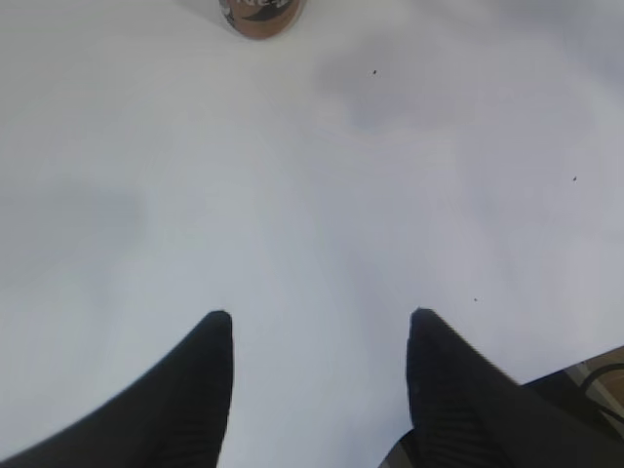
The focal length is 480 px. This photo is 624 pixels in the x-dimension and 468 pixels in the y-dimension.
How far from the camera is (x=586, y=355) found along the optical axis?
1.169ft

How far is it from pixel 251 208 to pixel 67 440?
0.920ft

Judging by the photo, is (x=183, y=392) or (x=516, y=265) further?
(x=516, y=265)

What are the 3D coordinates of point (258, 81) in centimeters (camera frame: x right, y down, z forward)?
(-3.9, -10.0, 34.9)

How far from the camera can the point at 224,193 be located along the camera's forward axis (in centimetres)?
34.5

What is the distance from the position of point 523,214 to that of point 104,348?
1.034 feet

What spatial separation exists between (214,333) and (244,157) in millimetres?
254

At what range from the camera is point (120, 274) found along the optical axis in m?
0.34

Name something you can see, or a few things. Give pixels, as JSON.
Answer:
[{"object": "coffee bottle", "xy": [260, 11]}]

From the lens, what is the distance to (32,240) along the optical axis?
1.102 feet

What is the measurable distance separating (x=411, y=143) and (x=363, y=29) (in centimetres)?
9.1

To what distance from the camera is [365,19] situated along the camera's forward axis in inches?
13.97

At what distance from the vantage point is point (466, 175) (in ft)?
1.17

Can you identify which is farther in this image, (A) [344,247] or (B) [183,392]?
(A) [344,247]

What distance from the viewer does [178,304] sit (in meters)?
0.34

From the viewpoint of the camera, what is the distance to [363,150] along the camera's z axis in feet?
1.15

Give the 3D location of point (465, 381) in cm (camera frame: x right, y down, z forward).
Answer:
(2.7, 2.9, 8.5)

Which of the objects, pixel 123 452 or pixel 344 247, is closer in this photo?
pixel 123 452
